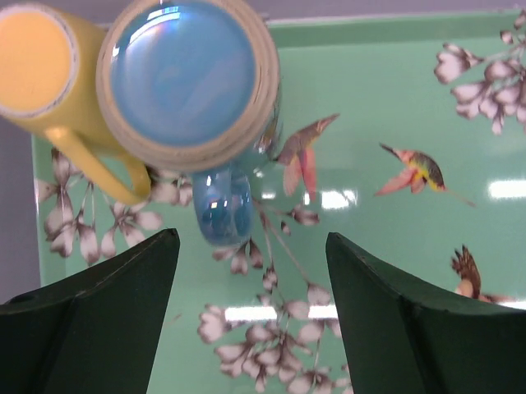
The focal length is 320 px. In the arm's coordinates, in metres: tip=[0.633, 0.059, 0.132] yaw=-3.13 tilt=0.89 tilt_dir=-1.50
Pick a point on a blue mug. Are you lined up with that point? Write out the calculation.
Blue mug: at (185, 78)
Spot straight below the gripper: (266, 222)
Gap right in the image ≈ -0.028 m
Gap up in the image ≈ 0.069 m
Image right, in the arm's axes = (cos(yaw), sin(yaw)) = (cos(-3.13), sin(-3.13)) = (-1.000, -0.012)
Image up, in the arm's axes = (-sin(yaw), cos(yaw)) = (0.012, -1.000)
Move = gap right × image right + gap up × image up = -0.028 × (-1.000, -0.012) + 0.069 × (0.012, -1.000) = (0.029, -0.069) m
New position = tip + move = (0.633, 0.059) + (0.029, -0.069) = (0.662, -0.010) m
Distance to move = √(0.029² + (-0.069)²) = 0.075 m
Lined up (within 0.02 m)? 0.075 ≥ 0.02, so no
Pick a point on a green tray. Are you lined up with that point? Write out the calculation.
Green tray: at (394, 74)
Spot straight below the gripper: (266, 222)
Gap right in the image ≈ 0.095 m
Gap up in the image ≈ 0.113 m
Image right, in the arm's axes = (cos(yaw), sin(yaw)) = (cos(-3.13), sin(-3.13)) = (-1.000, -0.012)
Image up, in the arm's axes = (-sin(yaw), cos(yaw)) = (0.012, -1.000)
Move = gap right × image right + gap up × image up = 0.095 × (-1.000, -0.012) + 0.113 × (0.012, -1.000) = (-0.094, -0.114) m
New position = tip + move = (0.633, 0.059) + (-0.094, -0.114) = (0.539, -0.055) m
Distance to move = √((-0.094)² + (-0.114)²) = 0.148 m
Lined up (within 0.02 m)? 0.148 ≥ 0.02, so no
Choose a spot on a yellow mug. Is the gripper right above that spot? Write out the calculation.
Yellow mug: at (37, 57)
Spot straight below the gripper: (266, 222)
Gap right in the image ≈ -0.108 m
Gap up in the image ≈ 0.087 m
Image right, in the arm's axes = (cos(yaw), sin(yaw)) = (cos(-3.13), sin(-3.13)) = (-1.000, -0.012)
Image up, in the arm's axes = (-sin(yaw), cos(yaw)) = (0.012, -1.000)
Move = gap right × image right + gap up × image up = -0.108 × (-1.000, -0.012) + 0.087 × (0.012, -1.000) = (0.109, -0.086) m
New position = tip + move = (0.633, 0.059) + (0.109, -0.086) = (0.742, -0.027) m
Distance to move = √(0.109² + (-0.086)²) = 0.139 m
Lined up (within 0.02 m)? 0.139 ≥ 0.02, so no
